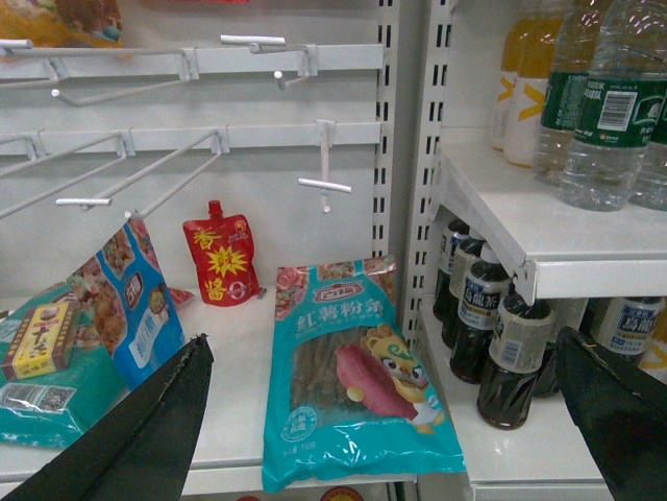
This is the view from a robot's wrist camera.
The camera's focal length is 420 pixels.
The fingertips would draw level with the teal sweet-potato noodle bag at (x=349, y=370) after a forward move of 28.1 centimetres.
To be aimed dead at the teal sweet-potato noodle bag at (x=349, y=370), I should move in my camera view down.
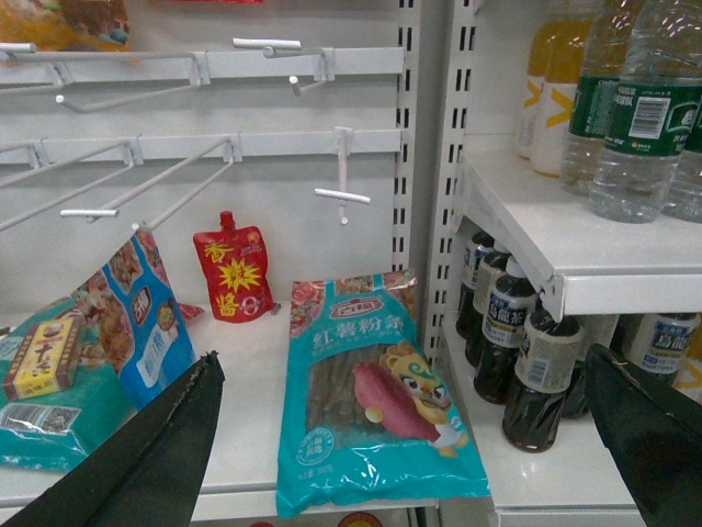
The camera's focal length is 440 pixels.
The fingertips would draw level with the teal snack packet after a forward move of 27.4 centimetres.
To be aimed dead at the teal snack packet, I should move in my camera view down.
